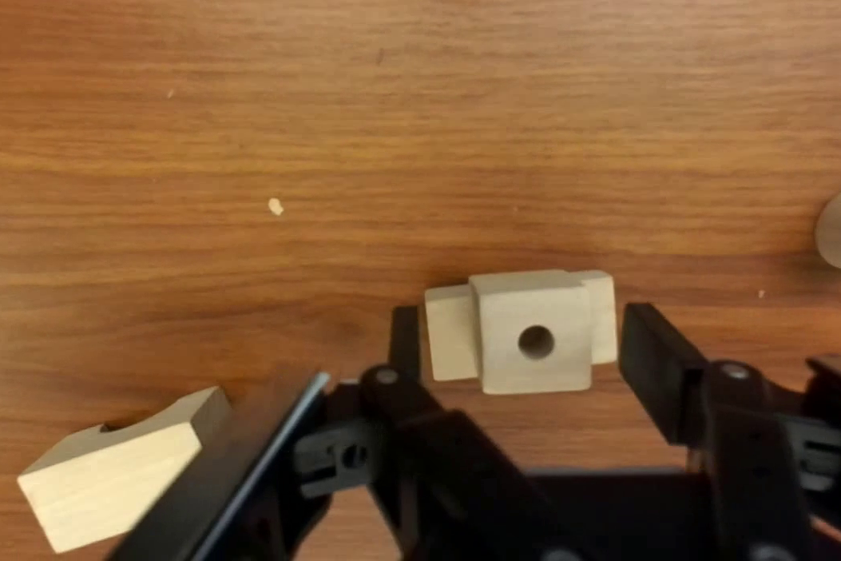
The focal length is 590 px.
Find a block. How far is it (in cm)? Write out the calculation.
Location: (530, 304)
Opposite edges: (479, 336), (592, 328)
Apparent size = √((592 − 479)² + (336 − 328)²) = 113 px
True size ≈ 3.2 cm
Depth = focal length × true size / apparent size = 590 × 3.2 / 113 = 16.7 cm
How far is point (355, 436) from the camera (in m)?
0.12
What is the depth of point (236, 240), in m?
0.20
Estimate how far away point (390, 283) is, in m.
0.21
